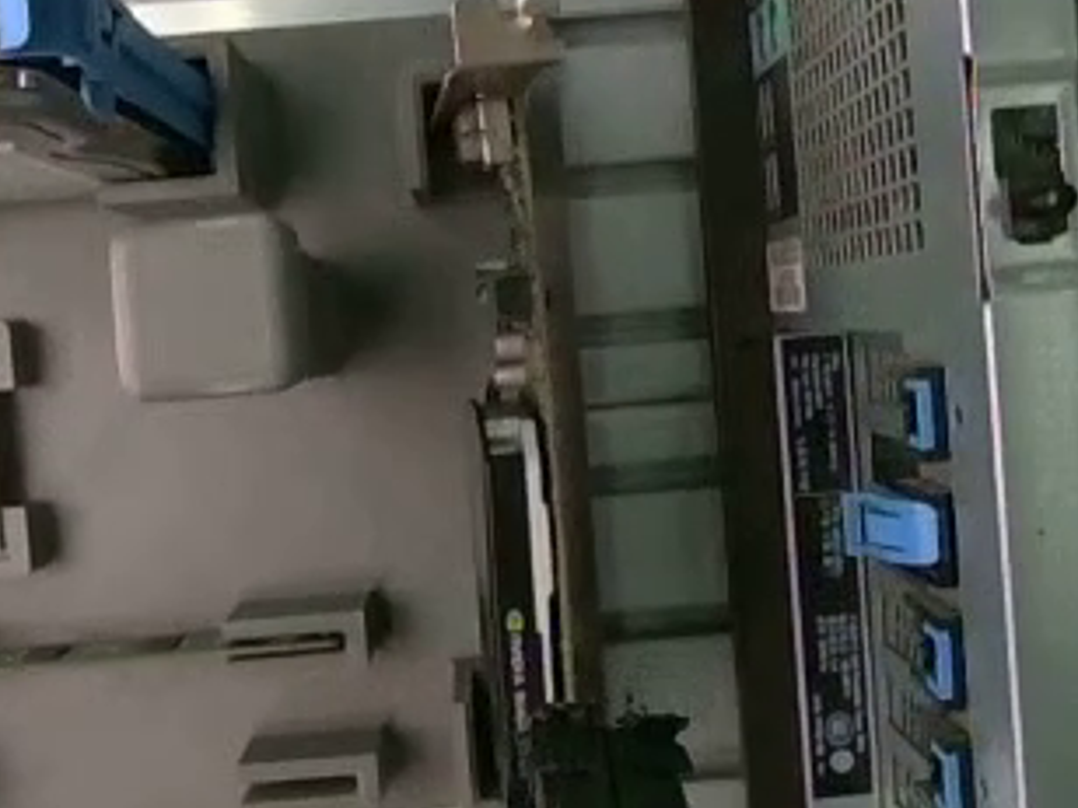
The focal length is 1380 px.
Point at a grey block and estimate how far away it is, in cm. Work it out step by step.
Pixel: (288, 767)
Opposite edges: (239, 767), (383, 767)
Size in the image = 383 - 239 = 144 px
True size ≈ 3.6 cm
Distance from the camera = focal length * true size / size in the image = 1380 * 3.6 / 144 = 34.5 cm
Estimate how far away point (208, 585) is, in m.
0.360
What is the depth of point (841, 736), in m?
0.351
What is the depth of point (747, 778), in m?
0.358
